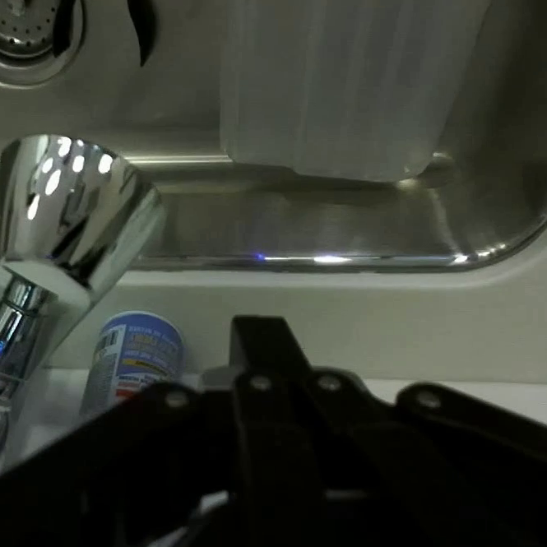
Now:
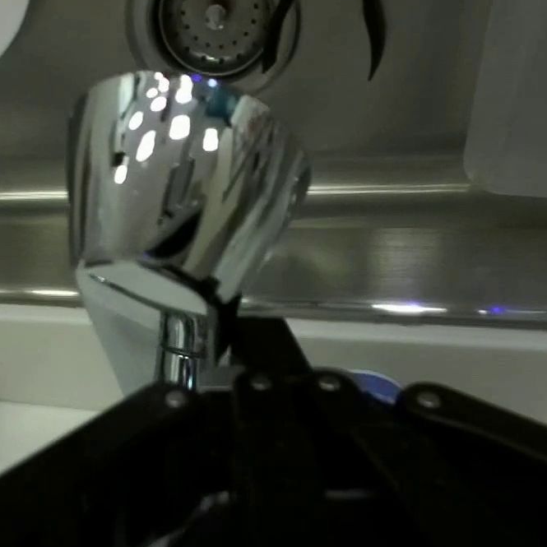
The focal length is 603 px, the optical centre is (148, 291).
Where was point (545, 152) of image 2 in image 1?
[275, 129]
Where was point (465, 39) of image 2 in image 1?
[218, 35]
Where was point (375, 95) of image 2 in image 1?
[154, 79]
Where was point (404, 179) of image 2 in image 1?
[185, 153]
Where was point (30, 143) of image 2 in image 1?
out of view
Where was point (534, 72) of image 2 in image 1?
[257, 64]
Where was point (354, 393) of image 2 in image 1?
on the gripper
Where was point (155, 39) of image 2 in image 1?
out of view
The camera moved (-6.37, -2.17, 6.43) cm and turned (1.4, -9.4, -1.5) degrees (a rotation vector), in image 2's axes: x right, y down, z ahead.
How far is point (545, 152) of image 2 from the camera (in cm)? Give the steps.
Same point in image 1: (275, 129)
Lens distortion: small
With the camera's turn undone = (275, 129) rotated by (-1.4, 9.4, 1.5) degrees = (386, 142)
Parallax in x = 386 − 545 = -159 px
Pixels from centre = 386 − 148 = 238 px
Depth = (focal length × move right − pixels from centre × move ahead) / parallax = (603 × (-6.37) − 238 × 6.43) / (-159) = (-3841.11 − 1530.34) / (-159) = -5371.45 / (-159) = 33.8 cm
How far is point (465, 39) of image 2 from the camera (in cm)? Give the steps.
Same point in image 1: (218, 35)
Lens distortion: small
With the camera's turn undone = (218, 35) rotated by (-1.4, 9.4, 1.5) degrees = (327, 47)
Parallax in x = 327 − 465 = -138 px
Pixels from centre = 327 − 148 = 179 px
Depth = (focal length × move right − pixels from centre × move ahead) / parallax = (603 × (-6.37) − 179 × 6.43) / (-138) = (-3841.11 − 1150.97) / (-138) = -4992.08 / (-138) = 36.2 cm
